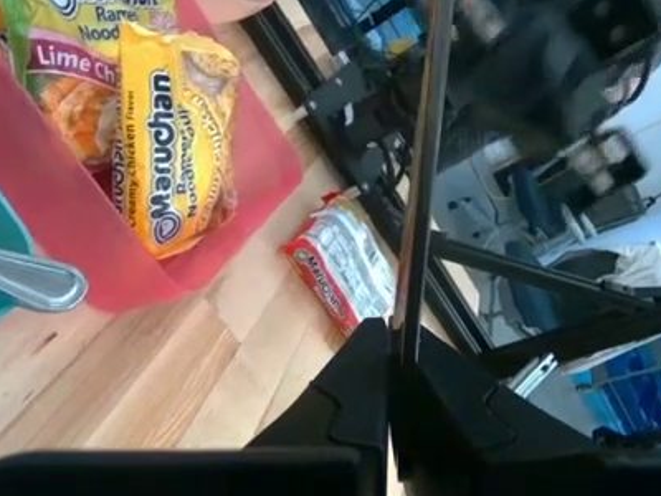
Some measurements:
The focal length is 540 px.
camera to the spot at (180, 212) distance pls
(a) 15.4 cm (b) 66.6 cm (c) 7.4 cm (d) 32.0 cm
d
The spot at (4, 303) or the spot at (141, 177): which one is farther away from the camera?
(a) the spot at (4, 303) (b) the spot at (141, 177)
b
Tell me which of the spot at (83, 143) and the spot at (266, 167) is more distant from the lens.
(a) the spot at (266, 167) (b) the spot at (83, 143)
a
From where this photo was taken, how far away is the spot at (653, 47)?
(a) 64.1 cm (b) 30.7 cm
b
